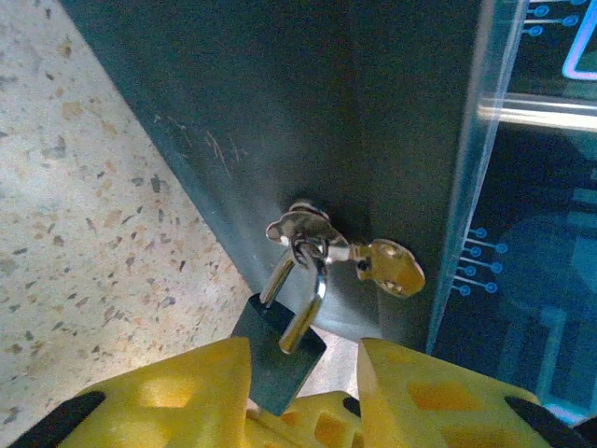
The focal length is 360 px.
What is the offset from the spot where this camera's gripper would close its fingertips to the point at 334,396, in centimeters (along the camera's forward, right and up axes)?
(3.4, 1.1, -2.6)

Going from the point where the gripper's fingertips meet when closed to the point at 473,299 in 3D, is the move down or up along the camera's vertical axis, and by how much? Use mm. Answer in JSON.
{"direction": "down", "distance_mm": 101}

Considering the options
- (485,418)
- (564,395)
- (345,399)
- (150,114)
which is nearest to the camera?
(485,418)

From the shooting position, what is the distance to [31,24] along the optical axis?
2.55 inches

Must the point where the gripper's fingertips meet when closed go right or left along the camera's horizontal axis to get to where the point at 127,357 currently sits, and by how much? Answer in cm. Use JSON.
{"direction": "left", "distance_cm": 5.1}

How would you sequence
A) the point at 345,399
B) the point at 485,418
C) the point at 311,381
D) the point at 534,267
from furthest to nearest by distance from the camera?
the point at 534,267, the point at 311,381, the point at 345,399, the point at 485,418

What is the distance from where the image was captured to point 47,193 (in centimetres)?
7.4

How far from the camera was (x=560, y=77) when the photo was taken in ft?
2.018

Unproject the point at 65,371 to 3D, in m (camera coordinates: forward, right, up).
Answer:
(0.088, -0.057, -0.036)

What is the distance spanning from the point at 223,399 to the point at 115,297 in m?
0.047

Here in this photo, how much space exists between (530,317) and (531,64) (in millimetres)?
428

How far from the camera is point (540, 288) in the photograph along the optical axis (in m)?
0.611

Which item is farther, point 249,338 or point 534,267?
point 534,267

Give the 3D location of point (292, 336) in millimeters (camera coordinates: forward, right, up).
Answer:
(89, -1, -28)

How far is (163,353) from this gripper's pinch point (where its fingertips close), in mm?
52

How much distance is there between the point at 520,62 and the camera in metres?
0.611

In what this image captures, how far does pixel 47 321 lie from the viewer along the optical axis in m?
0.080

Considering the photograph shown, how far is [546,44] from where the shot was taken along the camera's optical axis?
56.3 centimetres

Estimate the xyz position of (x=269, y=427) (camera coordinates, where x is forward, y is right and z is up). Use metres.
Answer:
(0.108, -0.009, -0.061)

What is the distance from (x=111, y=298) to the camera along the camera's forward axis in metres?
0.094

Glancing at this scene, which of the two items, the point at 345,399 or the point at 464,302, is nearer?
the point at 345,399

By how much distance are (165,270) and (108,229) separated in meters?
0.025

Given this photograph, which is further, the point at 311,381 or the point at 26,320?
the point at 311,381

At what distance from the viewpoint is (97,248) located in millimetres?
87

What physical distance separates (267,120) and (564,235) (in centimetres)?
72.8

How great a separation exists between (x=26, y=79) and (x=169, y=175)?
4.0 cm
